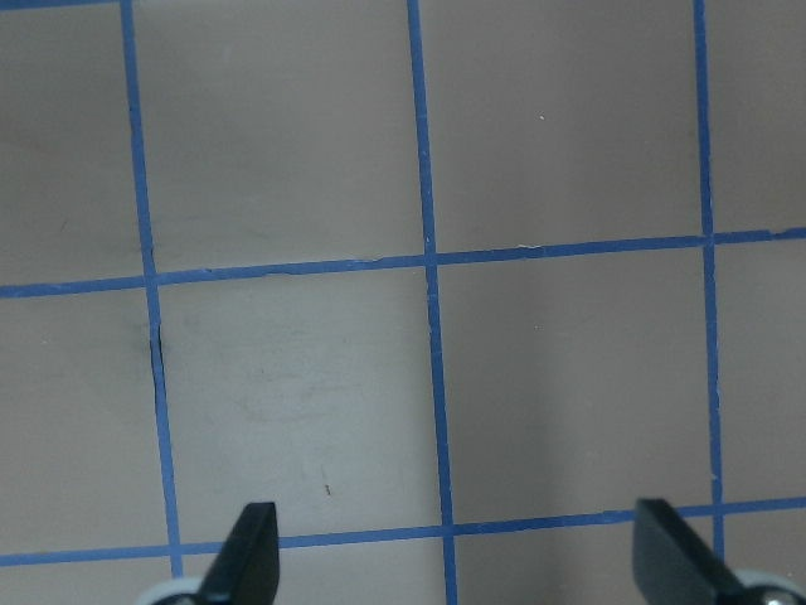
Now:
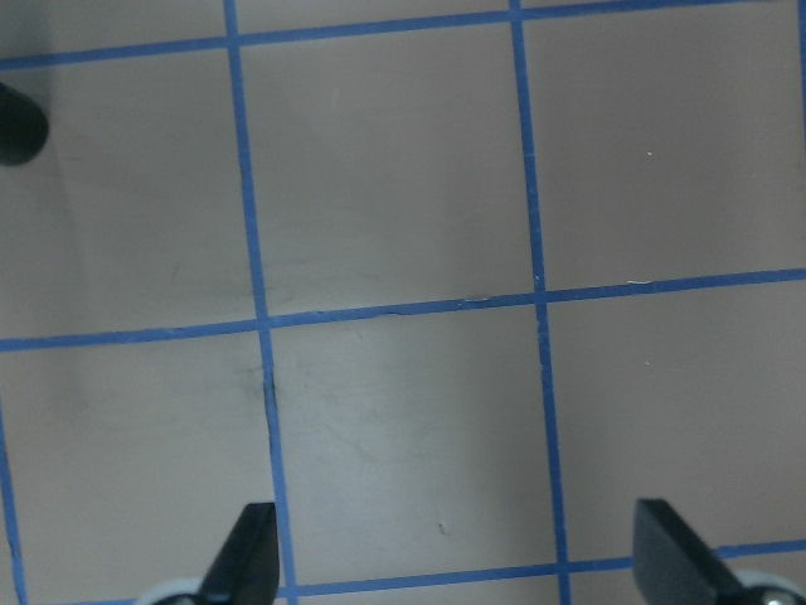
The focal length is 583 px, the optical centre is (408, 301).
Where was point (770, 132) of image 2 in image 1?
[661, 100]
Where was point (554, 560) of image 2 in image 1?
[440, 522]
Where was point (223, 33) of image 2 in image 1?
out of view
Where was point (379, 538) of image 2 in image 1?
[265, 498]
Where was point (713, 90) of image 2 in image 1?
[605, 56]
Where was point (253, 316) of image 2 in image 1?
[141, 273]
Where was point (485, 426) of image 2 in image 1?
[373, 388]
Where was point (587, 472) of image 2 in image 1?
[474, 435]
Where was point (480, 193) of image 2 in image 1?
[371, 154]
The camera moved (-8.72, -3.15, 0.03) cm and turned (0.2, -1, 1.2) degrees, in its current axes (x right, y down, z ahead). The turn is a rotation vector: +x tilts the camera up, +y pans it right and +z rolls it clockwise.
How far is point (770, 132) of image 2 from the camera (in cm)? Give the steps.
In image 1: (661, 100)
Lens distortion: small
Corrected for the turn = (661, 100) rotated by (-0.2, 1, -1.2) degrees = (669, 95)
Shift in x = 669 - 770 = -101 px
Pixels from centre = 669 - 408 = 261 px
Depth = (focal length × move right - pixels from centre × move ahead) / shift = (583 × (-8.72) - 261 × 0.03) / (-101) = (-5083.76 - 7.83) / (-101) = -5091.59 / (-101) = 50.4 cm
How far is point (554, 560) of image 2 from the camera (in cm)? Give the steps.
In image 1: (440, 522)
Lens distortion: small
Corrected for the turn = (440, 522) rotated by (-0.2, 1, -1.2) degrees = (455, 524)
Shift in x = 455 - 554 = -99 px
Pixels from centre = 455 - 408 = 47 px
Depth = (focal length × move right - pixels from centre × move ahead) / shift = (583 × (-8.72) - 47 × 0.03) / (-99) = (-5083.76 - 1.41) / (-99) = -5085.17 / (-99) = 51.4 cm
